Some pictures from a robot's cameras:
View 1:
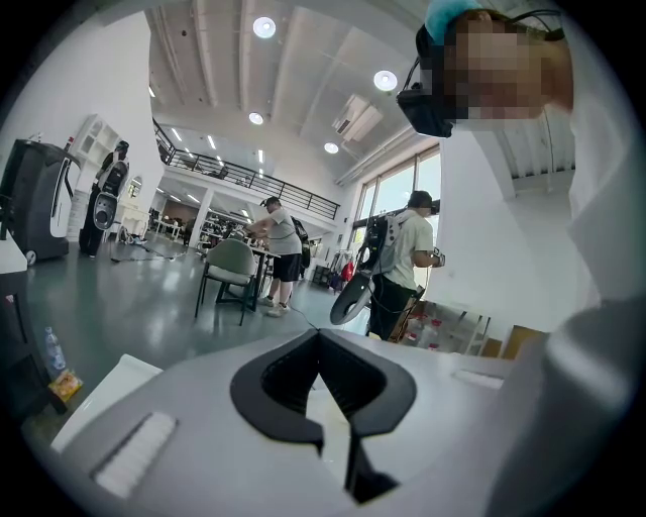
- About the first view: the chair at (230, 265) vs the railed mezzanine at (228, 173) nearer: the chair
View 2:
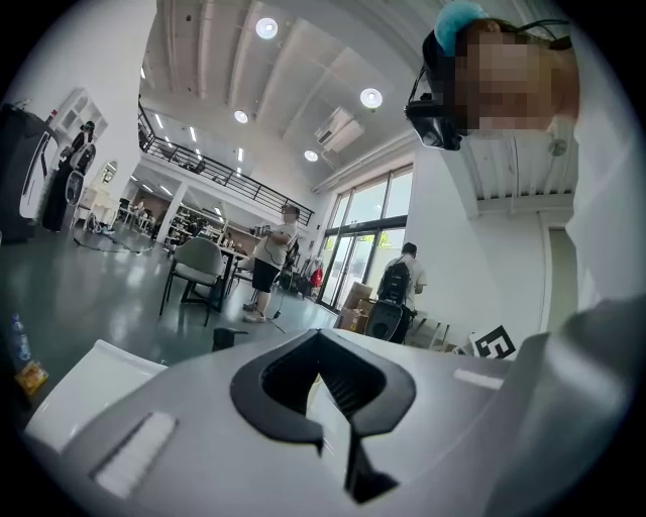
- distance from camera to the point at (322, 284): 5.11 m
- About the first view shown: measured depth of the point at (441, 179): 2.49 m
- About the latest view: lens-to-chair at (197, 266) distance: 1.09 m
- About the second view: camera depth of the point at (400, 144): 3.47 m
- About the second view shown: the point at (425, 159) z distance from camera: 2.90 m
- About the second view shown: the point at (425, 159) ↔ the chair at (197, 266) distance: 4.76 m
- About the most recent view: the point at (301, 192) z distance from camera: 7.12 m
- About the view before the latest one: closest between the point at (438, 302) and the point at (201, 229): the point at (438, 302)
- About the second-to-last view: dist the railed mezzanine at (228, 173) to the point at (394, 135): 6.71 m
